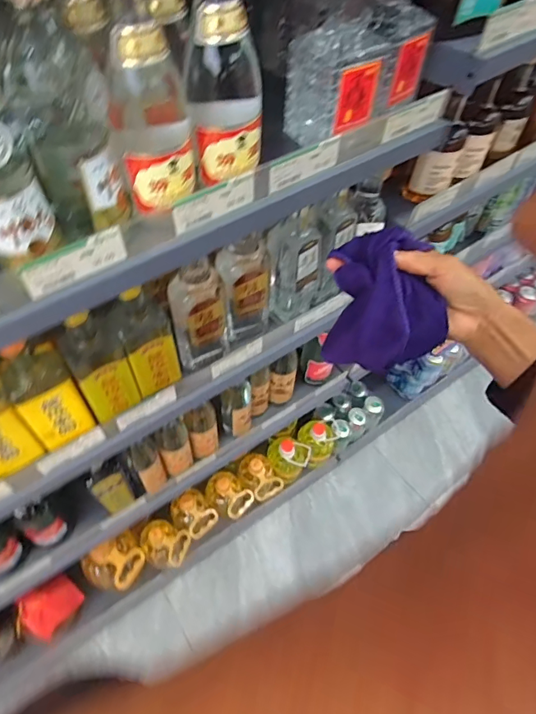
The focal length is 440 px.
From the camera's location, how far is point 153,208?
1.359 feet

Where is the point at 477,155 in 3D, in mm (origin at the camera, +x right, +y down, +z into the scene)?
(337, -332, 751)

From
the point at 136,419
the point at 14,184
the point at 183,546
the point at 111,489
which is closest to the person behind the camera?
the point at 14,184

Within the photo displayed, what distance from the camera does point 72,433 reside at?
579mm

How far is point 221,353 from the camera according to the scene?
27.99 inches

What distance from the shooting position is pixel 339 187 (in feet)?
1.776

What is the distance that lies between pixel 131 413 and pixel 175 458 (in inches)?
10.26

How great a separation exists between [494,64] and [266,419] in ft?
2.363

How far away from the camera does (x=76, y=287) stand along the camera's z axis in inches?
15.60

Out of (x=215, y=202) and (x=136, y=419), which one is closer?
(x=215, y=202)

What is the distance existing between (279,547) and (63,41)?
1.361 m

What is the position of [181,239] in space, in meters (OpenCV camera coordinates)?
(-0.090, -0.120, 0.436)

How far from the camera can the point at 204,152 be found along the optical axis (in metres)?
0.415

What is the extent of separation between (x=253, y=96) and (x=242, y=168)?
70mm

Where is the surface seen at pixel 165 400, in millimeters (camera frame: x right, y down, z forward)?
(-156, 65, 649)

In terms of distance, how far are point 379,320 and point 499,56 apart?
15.19 inches

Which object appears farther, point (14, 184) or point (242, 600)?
point (242, 600)

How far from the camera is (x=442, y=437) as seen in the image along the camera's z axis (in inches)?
63.68

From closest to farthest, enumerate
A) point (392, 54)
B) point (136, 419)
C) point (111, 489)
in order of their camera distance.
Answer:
point (392, 54) → point (136, 419) → point (111, 489)

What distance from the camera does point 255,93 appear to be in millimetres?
426

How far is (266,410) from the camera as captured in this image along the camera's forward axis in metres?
1.009

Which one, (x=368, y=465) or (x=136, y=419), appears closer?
(x=136, y=419)

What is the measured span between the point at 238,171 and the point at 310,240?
217 mm
